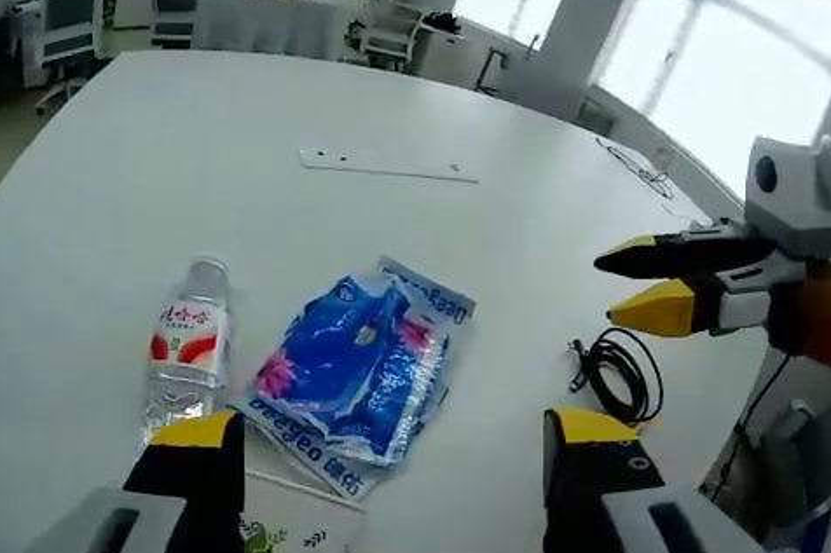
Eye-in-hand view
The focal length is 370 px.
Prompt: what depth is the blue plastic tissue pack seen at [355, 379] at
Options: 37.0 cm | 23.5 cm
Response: 23.5 cm

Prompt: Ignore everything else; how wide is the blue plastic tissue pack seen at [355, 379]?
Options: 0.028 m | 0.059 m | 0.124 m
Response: 0.124 m

